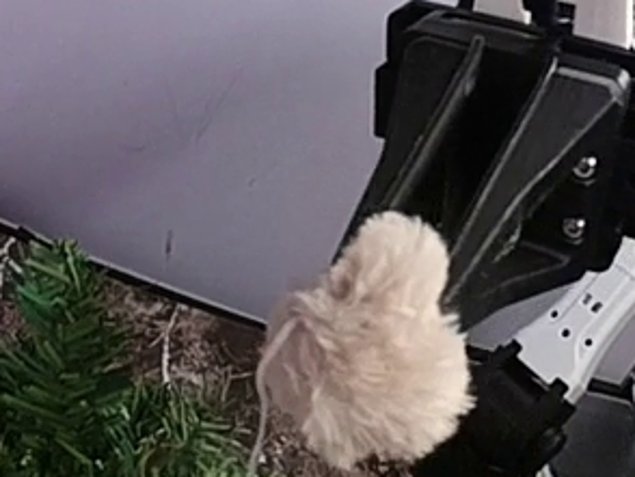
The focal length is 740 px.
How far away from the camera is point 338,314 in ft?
0.502

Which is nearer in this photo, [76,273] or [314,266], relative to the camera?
[76,273]

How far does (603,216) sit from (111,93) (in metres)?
0.571

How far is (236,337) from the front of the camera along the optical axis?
0.689 metres

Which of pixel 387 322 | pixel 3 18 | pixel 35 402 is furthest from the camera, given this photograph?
pixel 3 18

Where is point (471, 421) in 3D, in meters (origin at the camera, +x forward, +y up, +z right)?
(0.542, -0.140, 0.113)

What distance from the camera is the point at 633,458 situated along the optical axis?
2.354ft

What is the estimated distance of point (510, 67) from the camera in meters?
0.200

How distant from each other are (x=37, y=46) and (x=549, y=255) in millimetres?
606

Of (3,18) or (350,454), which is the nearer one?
(350,454)

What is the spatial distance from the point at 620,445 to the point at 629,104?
0.634 meters

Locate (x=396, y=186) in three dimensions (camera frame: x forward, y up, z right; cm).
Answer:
(18.0, 1.3, 1.9)

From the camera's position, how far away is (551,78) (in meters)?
0.187

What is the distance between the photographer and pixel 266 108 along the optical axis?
0.683 meters

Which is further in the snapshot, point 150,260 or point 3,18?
point 150,260

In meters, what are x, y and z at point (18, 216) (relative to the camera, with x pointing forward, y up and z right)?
(0.767, 0.016, -0.326)

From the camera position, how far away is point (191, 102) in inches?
26.99

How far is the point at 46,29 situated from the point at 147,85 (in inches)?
4.55

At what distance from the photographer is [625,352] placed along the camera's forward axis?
803mm

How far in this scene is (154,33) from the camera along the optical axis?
2.149 feet

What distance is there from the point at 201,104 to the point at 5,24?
0.705 ft

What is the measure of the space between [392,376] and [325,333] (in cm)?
1.6

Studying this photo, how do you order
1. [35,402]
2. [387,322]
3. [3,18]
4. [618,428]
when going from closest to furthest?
1. [387,322]
2. [35,402]
3. [3,18]
4. [618,428]
